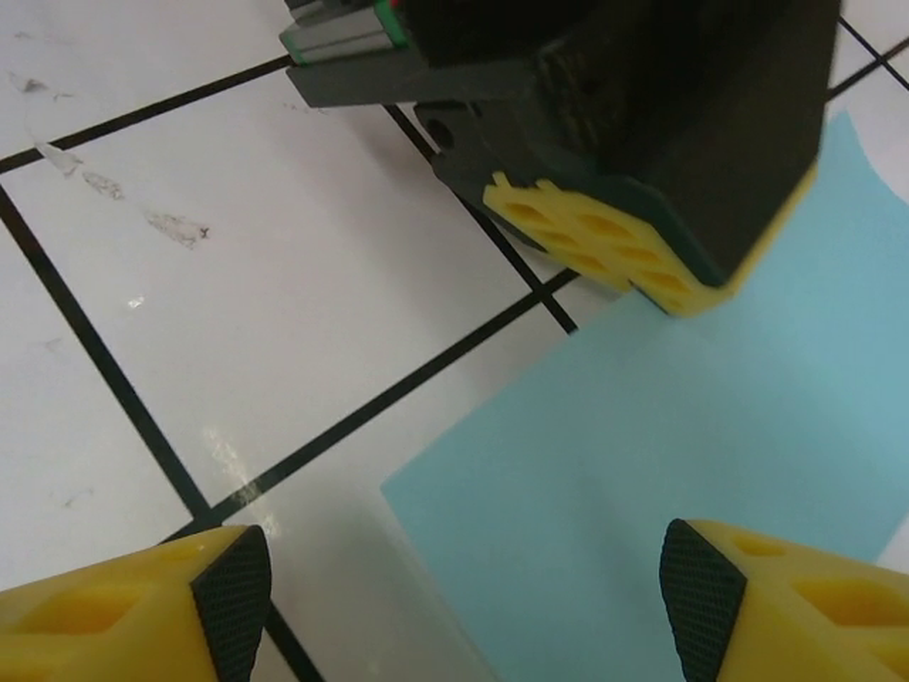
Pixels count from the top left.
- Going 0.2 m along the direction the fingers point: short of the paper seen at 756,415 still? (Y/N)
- N
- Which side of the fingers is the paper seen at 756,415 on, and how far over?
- My estimate is 8.3 cm right.
